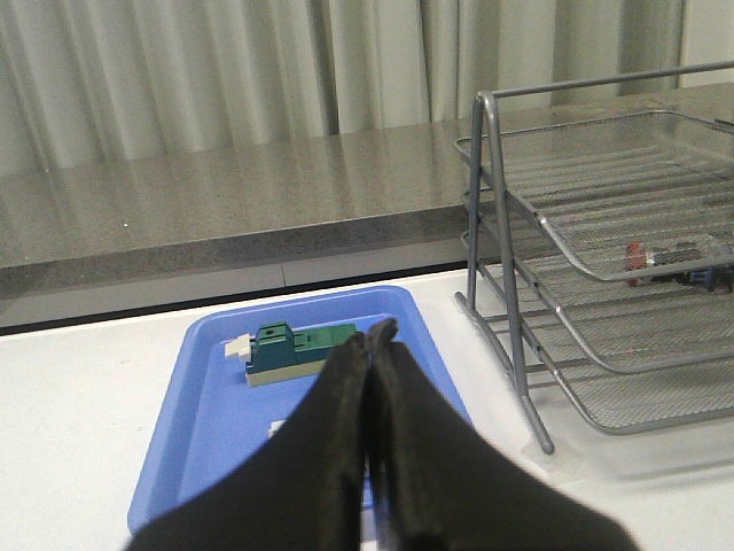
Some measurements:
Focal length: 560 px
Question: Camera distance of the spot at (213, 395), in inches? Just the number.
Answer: 22.4

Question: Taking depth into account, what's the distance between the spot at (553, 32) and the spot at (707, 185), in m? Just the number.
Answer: 0.834

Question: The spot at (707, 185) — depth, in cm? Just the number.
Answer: 52.0

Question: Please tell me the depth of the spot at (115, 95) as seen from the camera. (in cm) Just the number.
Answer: 119.9

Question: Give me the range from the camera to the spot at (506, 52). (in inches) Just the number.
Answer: 50.0

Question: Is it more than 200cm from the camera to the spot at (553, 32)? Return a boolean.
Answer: false

